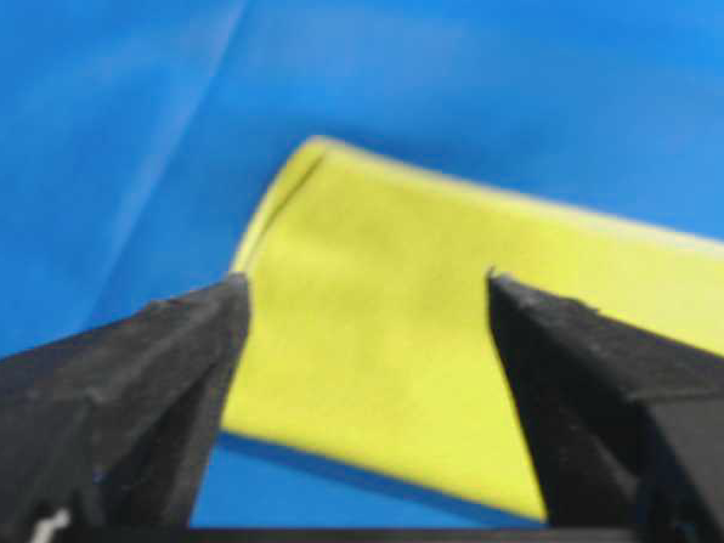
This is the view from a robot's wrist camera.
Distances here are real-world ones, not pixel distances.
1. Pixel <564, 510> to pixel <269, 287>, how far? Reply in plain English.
The distance is about 21.7 centimeters.
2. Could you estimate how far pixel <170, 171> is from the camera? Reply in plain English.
Roughly 35.3 centimeters.
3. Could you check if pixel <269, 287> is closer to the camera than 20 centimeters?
No
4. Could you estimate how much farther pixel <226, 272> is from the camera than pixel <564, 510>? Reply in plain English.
Close to 20.7 centimeters.
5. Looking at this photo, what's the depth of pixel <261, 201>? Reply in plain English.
34.7 centimeters or so.
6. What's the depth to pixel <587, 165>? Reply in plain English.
Roughly 37.2 centimeters.
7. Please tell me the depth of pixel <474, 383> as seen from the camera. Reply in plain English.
It's about 29.8 centimeters away.
